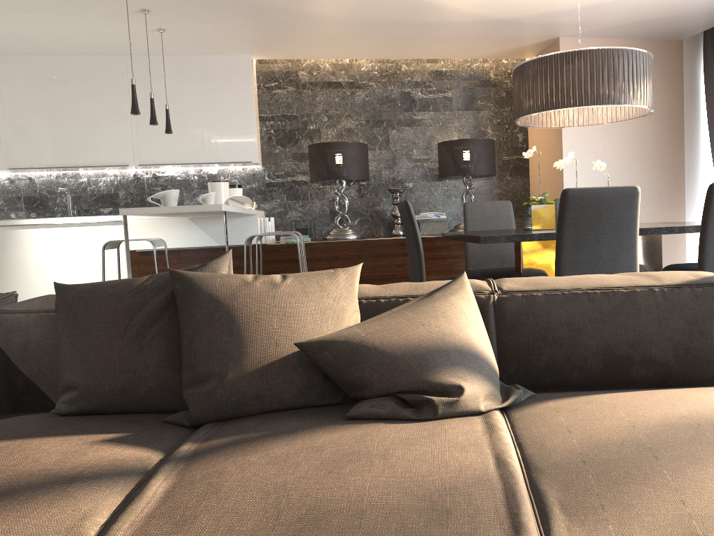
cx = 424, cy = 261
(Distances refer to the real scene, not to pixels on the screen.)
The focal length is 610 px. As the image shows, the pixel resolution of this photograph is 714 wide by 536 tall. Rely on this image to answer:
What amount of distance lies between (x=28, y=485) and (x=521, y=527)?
0.85 m

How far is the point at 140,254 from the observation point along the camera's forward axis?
5.54 metres

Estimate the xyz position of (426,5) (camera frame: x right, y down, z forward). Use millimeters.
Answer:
(17, -1986, 4750)

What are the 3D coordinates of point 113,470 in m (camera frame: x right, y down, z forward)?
(-0.57, 0.38, 1.12)

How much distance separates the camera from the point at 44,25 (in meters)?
4.82

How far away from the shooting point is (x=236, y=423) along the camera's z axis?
132 centimetres

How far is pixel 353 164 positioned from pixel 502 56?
1992mm

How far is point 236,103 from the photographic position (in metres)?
5.92

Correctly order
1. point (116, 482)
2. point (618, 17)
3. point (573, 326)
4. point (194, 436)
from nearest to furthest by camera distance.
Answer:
point (116, 482) → point (194, 436) → point (573, 326) → point (618, 17)

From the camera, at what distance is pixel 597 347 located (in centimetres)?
161

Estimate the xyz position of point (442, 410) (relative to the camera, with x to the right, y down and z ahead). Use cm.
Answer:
(4, 31, 126)

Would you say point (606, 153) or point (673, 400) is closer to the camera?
point (673, 400)

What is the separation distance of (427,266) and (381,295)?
4.29m

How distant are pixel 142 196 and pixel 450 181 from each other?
3155 millimetres

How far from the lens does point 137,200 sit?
6.14 meters

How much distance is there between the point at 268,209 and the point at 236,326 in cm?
513

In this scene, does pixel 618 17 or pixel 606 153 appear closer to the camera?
pixel 618 17

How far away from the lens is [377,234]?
6.58m

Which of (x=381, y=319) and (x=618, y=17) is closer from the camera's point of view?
(x=381, y=319)

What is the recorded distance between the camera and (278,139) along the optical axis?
6.35m

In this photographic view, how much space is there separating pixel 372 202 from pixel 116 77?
8.86ft

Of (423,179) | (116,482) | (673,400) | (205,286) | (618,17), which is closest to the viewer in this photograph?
(116,482)

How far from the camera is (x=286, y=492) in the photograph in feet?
3.30
